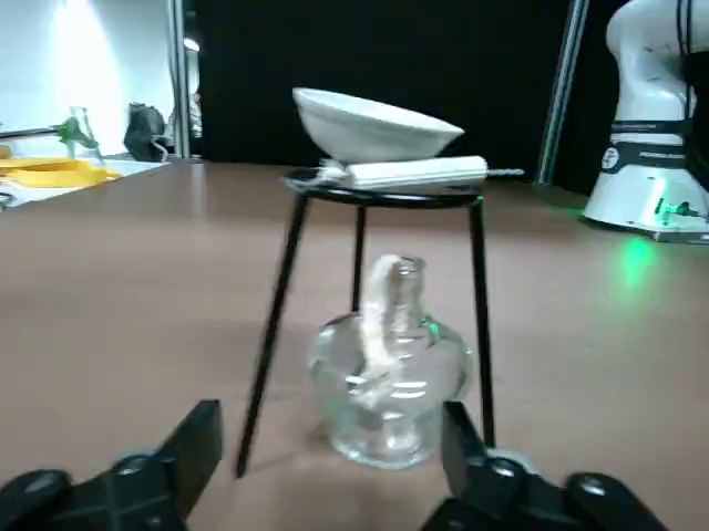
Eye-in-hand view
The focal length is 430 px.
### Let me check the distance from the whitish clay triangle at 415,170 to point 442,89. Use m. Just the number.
1.234

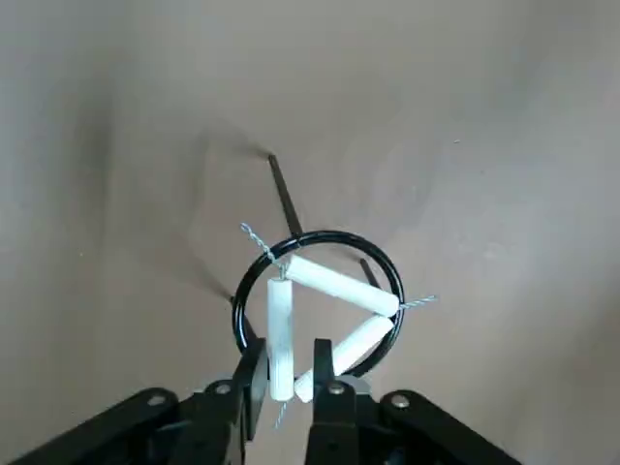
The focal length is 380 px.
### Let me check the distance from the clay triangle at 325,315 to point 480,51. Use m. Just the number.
0.239

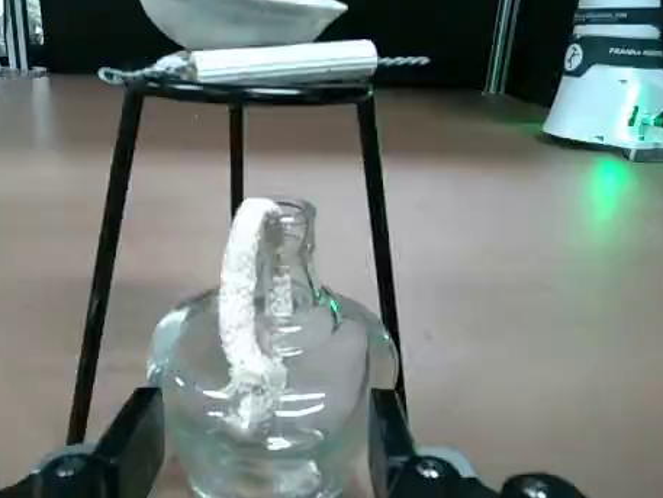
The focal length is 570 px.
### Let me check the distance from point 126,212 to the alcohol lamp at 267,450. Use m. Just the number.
0.319

